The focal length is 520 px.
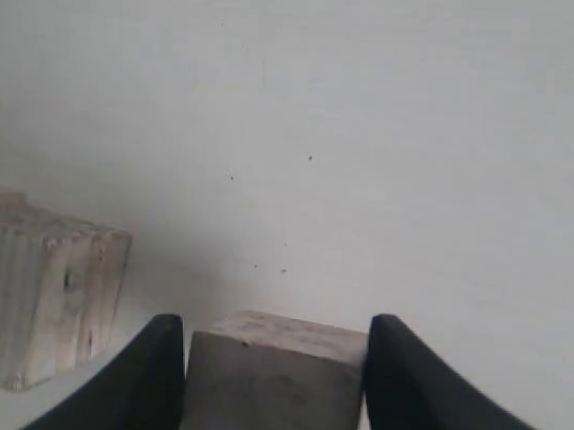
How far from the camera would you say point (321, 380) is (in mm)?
112

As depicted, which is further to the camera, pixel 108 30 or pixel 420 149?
pixel 108 30

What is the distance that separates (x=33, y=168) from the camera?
213 millimetres

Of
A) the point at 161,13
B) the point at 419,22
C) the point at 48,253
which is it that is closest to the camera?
the point at 48,253

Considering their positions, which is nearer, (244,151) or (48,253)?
(48,253)

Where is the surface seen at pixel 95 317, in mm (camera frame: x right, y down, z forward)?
(-71, 38, 193)

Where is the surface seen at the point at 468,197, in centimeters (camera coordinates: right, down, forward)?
(6.1, -0.6, 17.8)

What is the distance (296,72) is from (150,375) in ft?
0.424

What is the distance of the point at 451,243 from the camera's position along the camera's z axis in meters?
0.179

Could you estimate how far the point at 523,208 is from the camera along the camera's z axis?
17.4cm

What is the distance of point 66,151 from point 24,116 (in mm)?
24

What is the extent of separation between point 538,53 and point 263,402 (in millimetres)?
139

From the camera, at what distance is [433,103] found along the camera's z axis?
17.9 cm

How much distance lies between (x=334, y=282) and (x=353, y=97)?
0.066 m

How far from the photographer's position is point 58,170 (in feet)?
0.690

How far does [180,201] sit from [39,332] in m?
0.067

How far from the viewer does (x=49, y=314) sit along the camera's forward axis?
0.541 feet

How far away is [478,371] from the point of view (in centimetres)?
17.8

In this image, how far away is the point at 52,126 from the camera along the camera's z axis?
0.211 m

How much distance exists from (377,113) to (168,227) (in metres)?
0.089

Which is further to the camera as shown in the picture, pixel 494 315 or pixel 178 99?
pixel 178 99

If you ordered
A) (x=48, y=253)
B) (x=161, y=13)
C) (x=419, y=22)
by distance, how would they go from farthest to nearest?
(x=161, y=13)
(x=419, y=22)
(x=48, y=253)

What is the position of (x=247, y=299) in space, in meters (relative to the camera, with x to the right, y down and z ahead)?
(-0.015, 0.032, 0.195)
